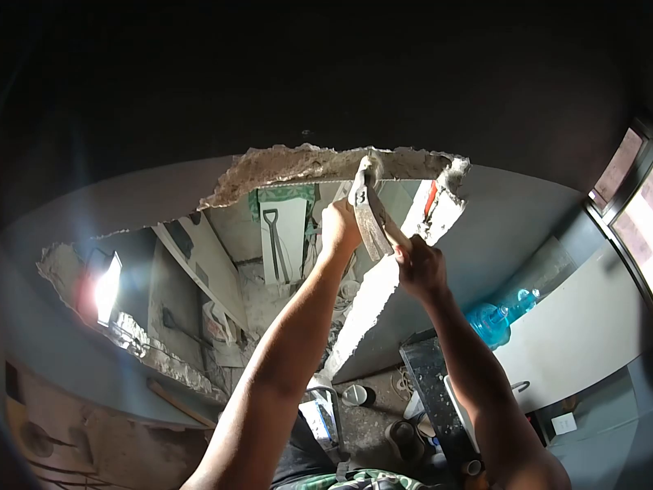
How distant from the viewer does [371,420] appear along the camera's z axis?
1924 mm

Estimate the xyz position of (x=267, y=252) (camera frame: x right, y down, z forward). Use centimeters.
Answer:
(-60.3, 7.2, 252.6)

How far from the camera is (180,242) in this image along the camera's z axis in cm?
135.7

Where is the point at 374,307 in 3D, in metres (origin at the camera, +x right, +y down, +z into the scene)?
(0.169, 0.221, 0.864)

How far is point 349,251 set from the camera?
41.8 centimetres

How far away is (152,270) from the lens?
52.06 inches

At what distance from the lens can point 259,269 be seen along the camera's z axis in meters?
3.14

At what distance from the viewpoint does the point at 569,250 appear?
945mm

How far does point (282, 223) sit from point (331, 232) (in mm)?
2079

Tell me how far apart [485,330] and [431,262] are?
1.10 meters

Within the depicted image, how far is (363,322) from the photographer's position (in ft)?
3.24

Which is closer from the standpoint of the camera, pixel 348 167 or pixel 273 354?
pixel 273 354

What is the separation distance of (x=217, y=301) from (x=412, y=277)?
1.90 meters

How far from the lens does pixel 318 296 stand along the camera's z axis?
1.225 feet

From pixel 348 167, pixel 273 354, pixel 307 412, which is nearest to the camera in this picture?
pixel 273 354

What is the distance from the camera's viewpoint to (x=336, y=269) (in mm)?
403

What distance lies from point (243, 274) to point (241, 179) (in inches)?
117.88

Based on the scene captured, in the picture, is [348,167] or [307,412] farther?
[307,412]

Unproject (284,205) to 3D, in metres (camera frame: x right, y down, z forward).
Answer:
(-0.405, -0.371, 2.350)

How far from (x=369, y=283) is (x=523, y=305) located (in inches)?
46.72

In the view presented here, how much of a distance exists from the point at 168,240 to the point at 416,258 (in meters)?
1.32

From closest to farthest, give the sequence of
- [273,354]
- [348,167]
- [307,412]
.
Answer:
[273,354]
[348,167]
[307,412]
